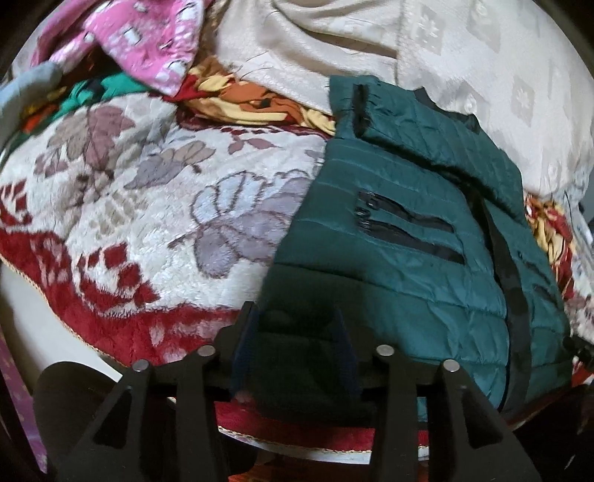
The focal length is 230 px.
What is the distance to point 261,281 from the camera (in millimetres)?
163

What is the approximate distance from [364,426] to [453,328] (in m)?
0.090

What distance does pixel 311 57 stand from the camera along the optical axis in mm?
340

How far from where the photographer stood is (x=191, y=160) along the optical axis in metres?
0.255

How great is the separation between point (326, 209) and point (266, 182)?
8.3 cm

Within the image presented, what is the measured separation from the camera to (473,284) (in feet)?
0.483

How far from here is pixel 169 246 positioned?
17.8 centimetres

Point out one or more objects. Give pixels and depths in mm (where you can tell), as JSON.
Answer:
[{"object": "orange cloth", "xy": [260, 100], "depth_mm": 339}, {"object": "pink printed garment", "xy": [141, 41]}, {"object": "dark green quilted jacket", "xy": [390, 260], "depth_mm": 156}]

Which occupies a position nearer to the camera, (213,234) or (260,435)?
(260,435)

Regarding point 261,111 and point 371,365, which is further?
point 261,111

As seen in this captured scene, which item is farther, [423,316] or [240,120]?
[240,120]

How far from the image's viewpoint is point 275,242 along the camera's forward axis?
178 millimetres

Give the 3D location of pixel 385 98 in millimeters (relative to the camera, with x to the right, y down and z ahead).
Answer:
(135, -229, 274)

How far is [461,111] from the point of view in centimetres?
34.3

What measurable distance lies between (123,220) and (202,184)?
0.097 metres

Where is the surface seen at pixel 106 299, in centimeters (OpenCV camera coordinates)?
(-16.5, 4.4, 14.2)

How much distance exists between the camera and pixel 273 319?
0.418ft

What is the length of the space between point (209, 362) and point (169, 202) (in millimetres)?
191
